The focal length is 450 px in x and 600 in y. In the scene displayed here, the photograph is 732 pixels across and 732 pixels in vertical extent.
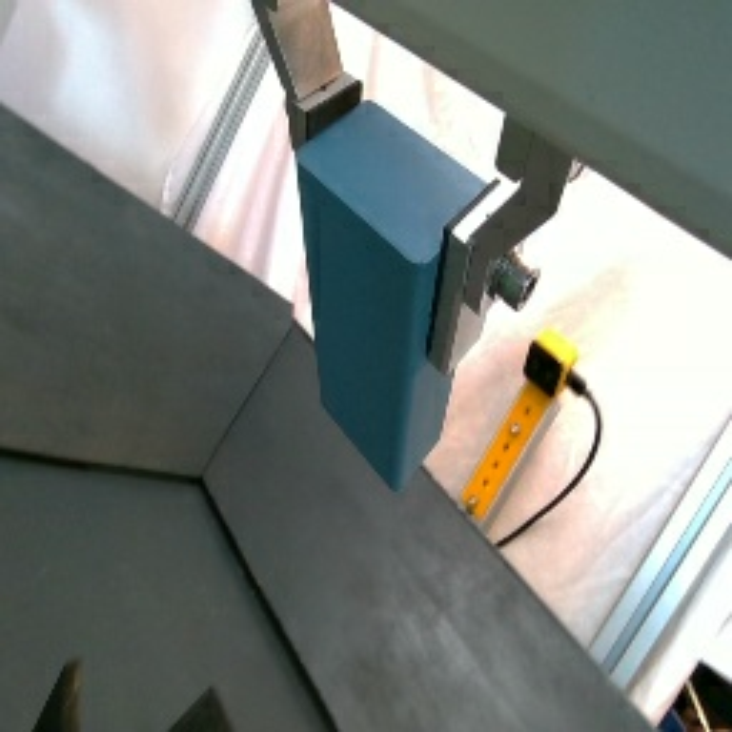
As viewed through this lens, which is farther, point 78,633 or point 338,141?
point 78,633

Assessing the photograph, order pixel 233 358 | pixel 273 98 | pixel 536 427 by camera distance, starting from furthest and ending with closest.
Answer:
pixel 273 98 → pixel 233 358 → pixel 536 427

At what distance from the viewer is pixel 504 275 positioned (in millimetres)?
106

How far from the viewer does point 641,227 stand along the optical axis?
20.80 inches

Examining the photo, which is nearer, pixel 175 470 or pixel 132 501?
pixel 132 501

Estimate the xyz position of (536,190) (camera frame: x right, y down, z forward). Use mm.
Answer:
(37, -28, 91)

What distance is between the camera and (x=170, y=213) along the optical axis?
954 mm

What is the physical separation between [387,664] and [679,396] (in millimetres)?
374

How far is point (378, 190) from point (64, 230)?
38.1 cm

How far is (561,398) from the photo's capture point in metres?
0.545

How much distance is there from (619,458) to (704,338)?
5.14 inches

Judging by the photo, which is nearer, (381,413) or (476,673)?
(381,413)

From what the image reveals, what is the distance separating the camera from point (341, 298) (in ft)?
0.457

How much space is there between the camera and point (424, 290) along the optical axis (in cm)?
11.2

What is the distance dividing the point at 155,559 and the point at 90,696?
0.115 m

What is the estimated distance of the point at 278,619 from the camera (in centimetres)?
40.1

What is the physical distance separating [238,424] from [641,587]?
440 millimetres

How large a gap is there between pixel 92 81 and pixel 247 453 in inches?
26.95

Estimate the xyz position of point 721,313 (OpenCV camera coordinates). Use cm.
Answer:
(39.0, -4.5, 47.4)

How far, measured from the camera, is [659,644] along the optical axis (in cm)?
41.6

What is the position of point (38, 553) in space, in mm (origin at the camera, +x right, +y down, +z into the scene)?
(-218, 94, 302)

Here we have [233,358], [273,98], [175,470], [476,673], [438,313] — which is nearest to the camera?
[438,313]

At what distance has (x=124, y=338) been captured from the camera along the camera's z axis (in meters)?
0.424
